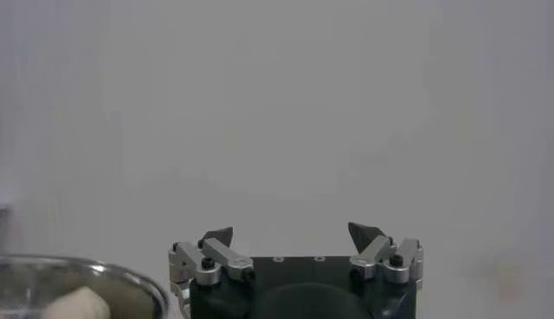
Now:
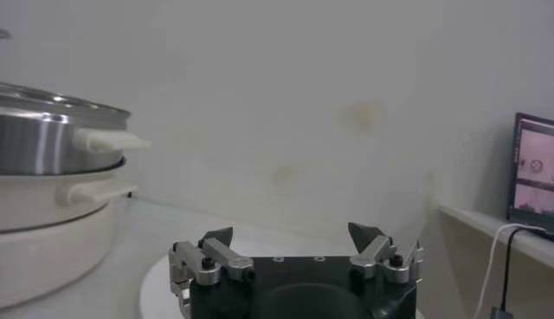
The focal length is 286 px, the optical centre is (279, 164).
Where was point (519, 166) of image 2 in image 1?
out of view
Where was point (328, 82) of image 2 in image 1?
[442, 224]
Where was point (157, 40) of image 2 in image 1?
[229, 179]
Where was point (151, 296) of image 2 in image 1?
out of view
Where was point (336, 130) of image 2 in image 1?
[464, 294]
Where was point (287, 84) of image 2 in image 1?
[383, 227]
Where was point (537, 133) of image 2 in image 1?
out of view
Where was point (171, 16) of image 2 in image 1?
[245, 154]
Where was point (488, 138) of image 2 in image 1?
out of view
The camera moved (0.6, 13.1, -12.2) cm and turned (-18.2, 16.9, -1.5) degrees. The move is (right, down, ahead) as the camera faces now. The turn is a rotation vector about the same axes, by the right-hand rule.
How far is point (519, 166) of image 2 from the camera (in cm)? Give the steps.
Match in image 1: out of view, so can't triangulate
Depth by eye ≈ 64.9 cm
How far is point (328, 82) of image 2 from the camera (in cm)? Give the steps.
Match in image 1: (442, 224)
Lens distortion: small
With the camera's turn undone = (442, 224) rotated by (18.2, -16.9, 1.5) degrees = (342, 133)
Parallax in y = 133 - 82 = 51 px
Pixels from centre = 133 - 164 = -31 px
Depth = (focal length · move down - pixels from centre · move ahead) / parallax = (286 · 13.1 - (-31) · (-12.2)) / 51 = (3746.6 - 378.2) / 51 = 3368.4 / 51 = 66.0 cm
